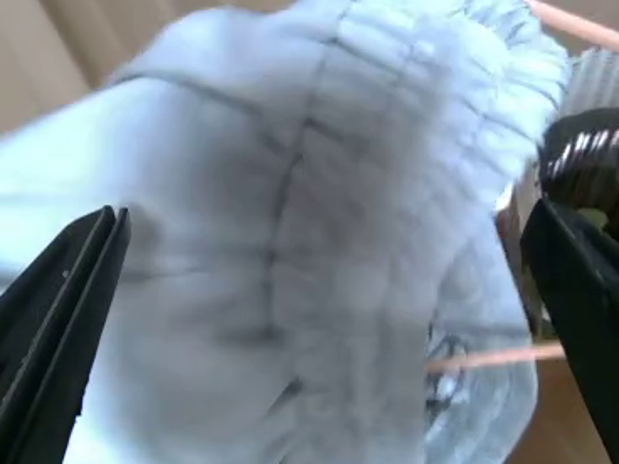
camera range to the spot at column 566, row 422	1048 mm
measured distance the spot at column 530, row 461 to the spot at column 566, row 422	104 mm
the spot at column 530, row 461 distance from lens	1017 mm
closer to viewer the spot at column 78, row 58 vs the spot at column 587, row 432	The spot at column 78, row 58
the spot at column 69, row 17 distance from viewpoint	657 mm
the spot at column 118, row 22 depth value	686 mm
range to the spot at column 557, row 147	1096 mm
